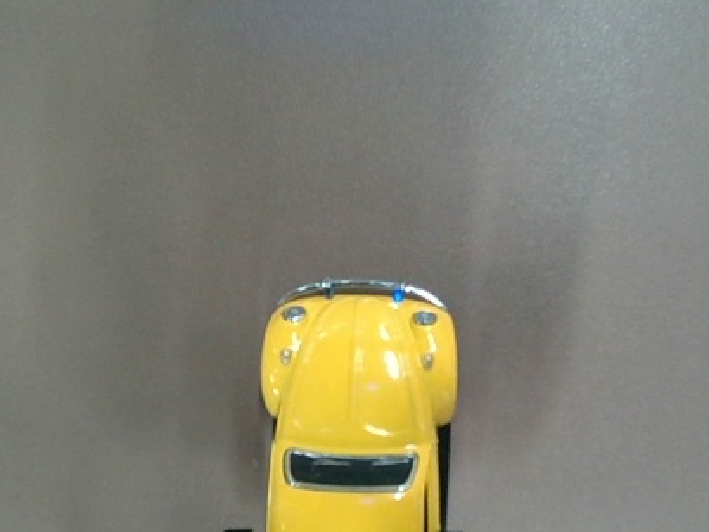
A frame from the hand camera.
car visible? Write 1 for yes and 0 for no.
1
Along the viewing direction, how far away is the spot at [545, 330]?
roughly 16.7 cm
